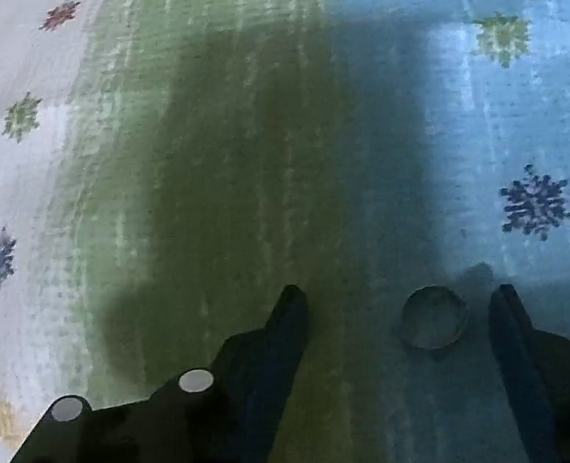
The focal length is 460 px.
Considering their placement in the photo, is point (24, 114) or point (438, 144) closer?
point (438, 144)

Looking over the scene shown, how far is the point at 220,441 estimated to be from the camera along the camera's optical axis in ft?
0.24

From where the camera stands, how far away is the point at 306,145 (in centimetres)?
13.7

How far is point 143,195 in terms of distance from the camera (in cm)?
14.4

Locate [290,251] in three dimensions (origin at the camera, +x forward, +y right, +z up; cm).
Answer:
(13.0, 0.1, -0.6)

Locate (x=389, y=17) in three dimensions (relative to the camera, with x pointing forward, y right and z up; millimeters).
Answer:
(144, 34, 75)

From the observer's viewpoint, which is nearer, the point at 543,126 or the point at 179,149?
the point at 543,126

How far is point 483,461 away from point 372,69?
125 millimetres

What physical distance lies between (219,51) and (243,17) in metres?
0.02

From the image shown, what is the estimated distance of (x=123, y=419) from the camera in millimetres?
82

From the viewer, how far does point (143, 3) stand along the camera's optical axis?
0.561 feet

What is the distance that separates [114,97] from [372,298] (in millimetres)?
118

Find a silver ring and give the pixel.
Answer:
(432, 317)

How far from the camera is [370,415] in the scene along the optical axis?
0.12 m

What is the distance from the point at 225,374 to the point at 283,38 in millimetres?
114

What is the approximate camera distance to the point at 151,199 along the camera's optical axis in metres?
0.14

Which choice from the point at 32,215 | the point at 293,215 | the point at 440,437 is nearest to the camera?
the point at 440,437

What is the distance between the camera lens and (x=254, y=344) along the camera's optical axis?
96mm

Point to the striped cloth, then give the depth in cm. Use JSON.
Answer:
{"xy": [257, 10], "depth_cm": 15.6}
